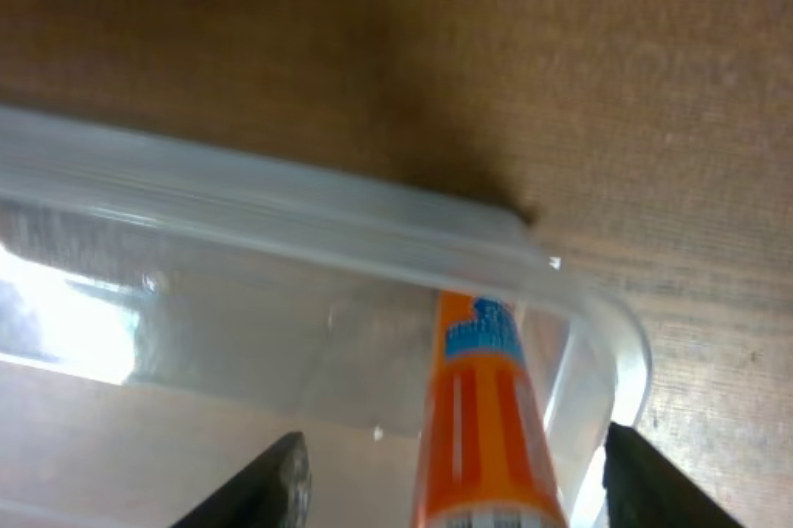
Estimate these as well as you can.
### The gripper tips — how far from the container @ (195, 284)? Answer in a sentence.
The container @ (195, 284) lies roughly 6.1 inches from the fingertips.

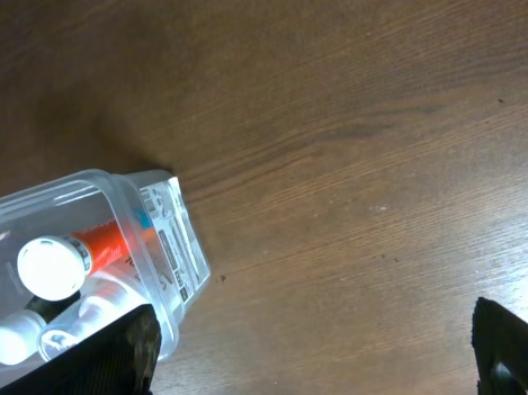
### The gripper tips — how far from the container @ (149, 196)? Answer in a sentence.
The container @ (149, 196) lies roughly 7.8 inches from the fingertips.

